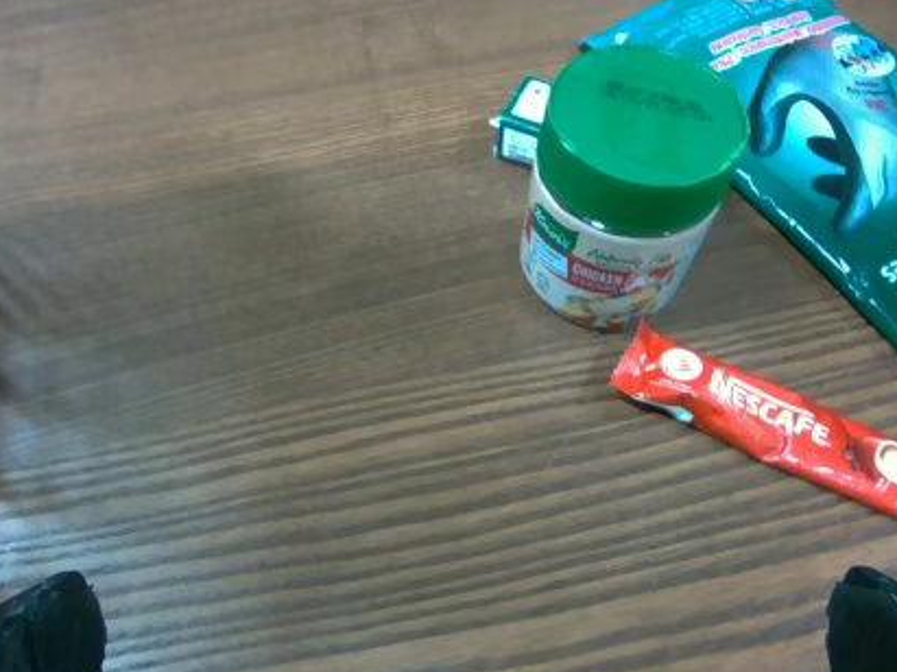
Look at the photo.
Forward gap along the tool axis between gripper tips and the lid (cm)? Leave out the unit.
16.1

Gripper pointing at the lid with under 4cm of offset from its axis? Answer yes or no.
no

